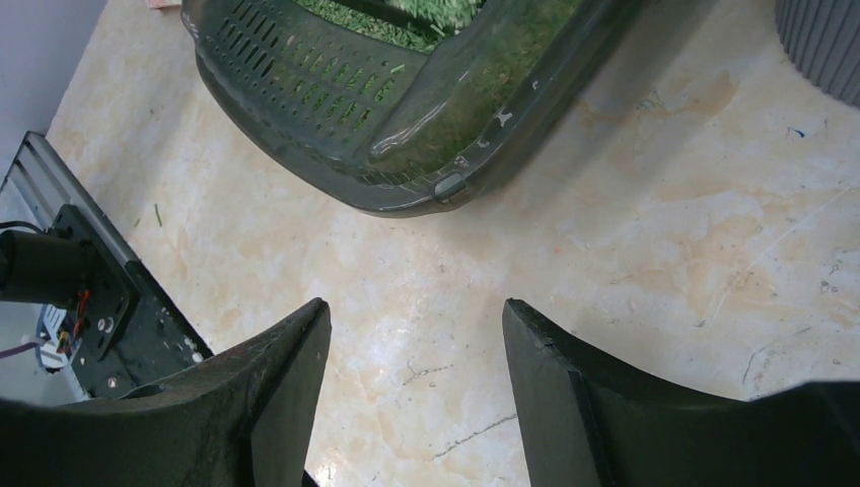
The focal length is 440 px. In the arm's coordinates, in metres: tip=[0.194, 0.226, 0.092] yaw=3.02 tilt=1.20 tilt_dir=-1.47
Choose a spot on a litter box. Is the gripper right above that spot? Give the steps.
Litter box: pixel (404, 127)
Where the gripper would land: (501, 327)
Gap right in the image ≈ -0.004 m
Gap up in the image ≈ 0.067 m
Image right, in the arm's axes = (cos(yaw), sin(yaw)) = (cos(3.02), sin(3.02)) = (-0.993, 0.121)
Image up, in the arm's axes = (-sin(yaw), cos(yaw)) = (-0.121, -0.993)
Move = gap right * image right + gap up * image up = -0.004 * (-0.993, 0.121) + 0.067 * (-0.121, -0.993) = (-0.004, -0.067) m
New position = tip + move = (0.194, 0.226) + (-0.004, -0.067) = (0.190, 0.159) m
Distance to move = sqrt((-0.004)^2 + (-0.067)^2) = 0.067 m
Lined up (within 0.02 m)? 0.067 >= 0.02, so no
